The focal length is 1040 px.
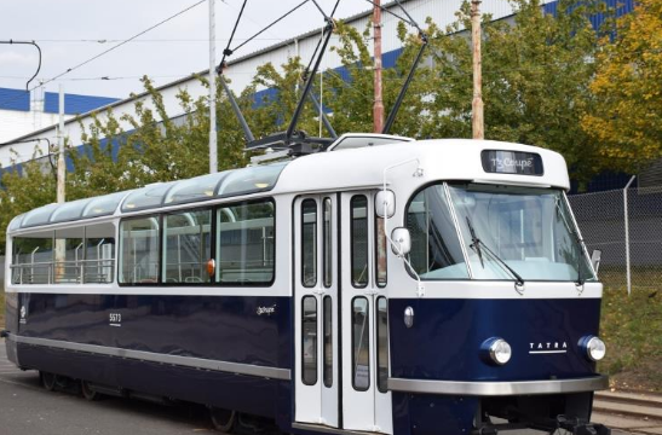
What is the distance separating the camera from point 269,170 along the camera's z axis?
11185 mm

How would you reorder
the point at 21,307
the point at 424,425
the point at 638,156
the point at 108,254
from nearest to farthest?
the point at 424,425 → the point at 108,254 → the point at 21,307 → the point at 638,156

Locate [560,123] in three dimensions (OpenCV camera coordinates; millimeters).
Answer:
(5179, -2112, 23308)

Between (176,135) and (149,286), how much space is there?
21327mm

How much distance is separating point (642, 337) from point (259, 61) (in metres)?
28.3

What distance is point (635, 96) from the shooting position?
2050 cm

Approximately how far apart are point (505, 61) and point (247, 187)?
14010mm

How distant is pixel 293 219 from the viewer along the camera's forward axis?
1052 centimetres

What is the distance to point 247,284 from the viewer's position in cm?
1121

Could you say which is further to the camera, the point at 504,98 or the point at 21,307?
the point at 504,98

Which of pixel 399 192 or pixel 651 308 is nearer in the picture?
pixel 399 192

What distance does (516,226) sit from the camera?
9444mm

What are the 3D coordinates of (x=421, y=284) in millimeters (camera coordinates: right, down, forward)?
(795, 588, 9103)

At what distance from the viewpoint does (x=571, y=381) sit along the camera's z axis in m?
9.14

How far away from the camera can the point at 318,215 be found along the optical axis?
10238mm

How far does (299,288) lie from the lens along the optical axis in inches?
408

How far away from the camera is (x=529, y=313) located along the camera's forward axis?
356 inches

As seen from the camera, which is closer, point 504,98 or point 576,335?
point 576,335

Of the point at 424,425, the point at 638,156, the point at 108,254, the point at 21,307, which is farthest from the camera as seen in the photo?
the point at 638,156

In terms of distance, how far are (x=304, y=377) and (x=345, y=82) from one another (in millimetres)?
17933

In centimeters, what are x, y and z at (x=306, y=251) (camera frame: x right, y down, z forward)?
(-24, 34, 1034)

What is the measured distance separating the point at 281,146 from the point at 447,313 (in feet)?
13.7

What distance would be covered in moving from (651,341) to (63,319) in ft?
31.1
